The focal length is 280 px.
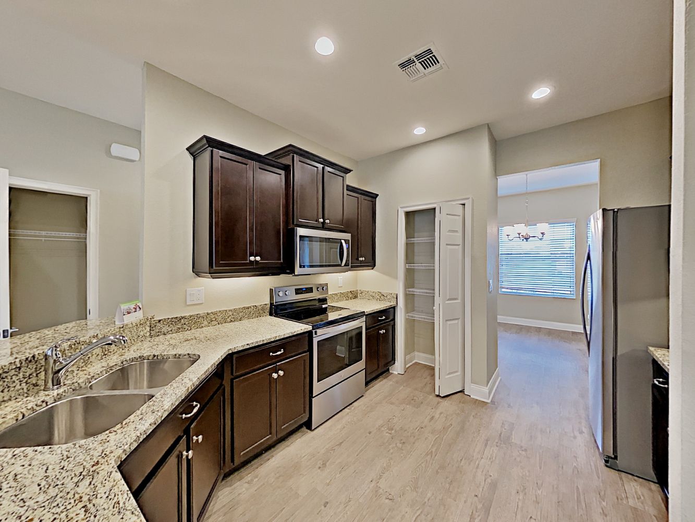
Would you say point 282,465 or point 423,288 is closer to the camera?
point 282,465

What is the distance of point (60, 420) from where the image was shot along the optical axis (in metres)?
1.23

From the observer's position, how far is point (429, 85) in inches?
92.0

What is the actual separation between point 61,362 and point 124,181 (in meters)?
2.40

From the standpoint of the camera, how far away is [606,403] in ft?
6.70

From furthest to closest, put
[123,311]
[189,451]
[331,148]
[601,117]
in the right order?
[331,148]
[601,117]
[123,311]
[189,451]

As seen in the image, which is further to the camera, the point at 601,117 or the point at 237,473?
the point at 601,117

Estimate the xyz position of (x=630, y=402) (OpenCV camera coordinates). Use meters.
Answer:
(1.99, 1.00, 1.95)

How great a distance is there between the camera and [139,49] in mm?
1942

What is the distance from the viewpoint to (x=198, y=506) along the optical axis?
145 cm

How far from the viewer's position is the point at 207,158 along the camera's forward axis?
2123 millimetres

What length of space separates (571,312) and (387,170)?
4996 millimetres

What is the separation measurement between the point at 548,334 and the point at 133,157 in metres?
7.23

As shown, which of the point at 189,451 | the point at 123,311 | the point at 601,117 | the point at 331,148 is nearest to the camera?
the point at 189,451

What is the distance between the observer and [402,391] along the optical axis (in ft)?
10.3

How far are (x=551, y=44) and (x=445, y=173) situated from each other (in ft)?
4.91

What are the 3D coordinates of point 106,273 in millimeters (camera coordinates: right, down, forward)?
(-2523, 134, 2896)

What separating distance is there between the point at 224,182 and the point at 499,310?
672cm

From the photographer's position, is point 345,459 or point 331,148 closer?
point 345,459

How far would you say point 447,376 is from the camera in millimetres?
3035

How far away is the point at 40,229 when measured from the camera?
104 inches

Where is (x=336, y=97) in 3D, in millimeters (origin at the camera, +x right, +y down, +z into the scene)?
(-106, -1503, 2551)

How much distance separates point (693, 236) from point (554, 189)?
6.32 metres
